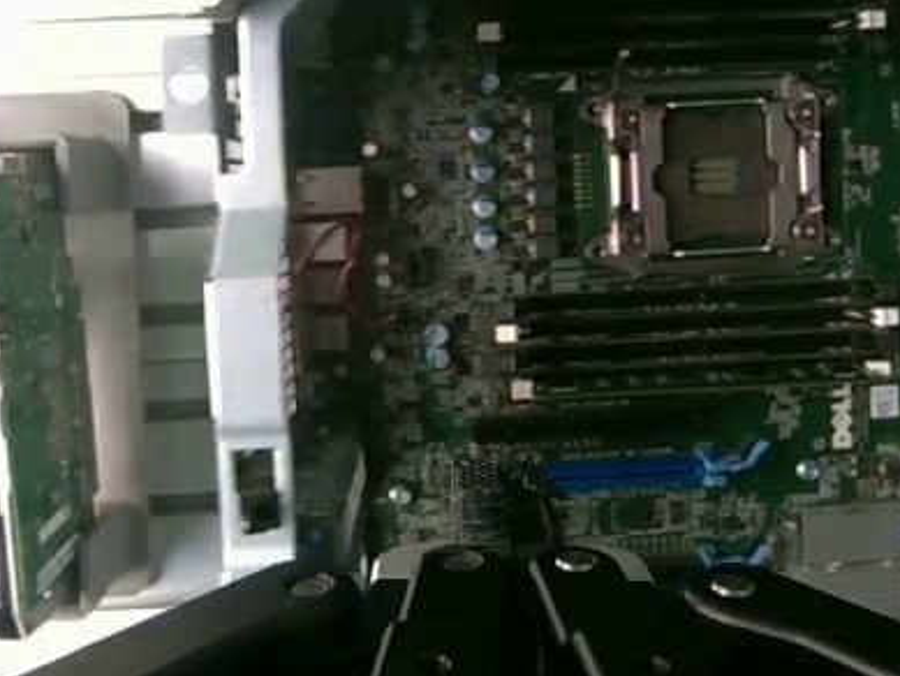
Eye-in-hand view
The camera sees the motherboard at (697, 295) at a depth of 0.361 m.
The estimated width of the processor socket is 0.084 m.
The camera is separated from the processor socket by 0.361 m.
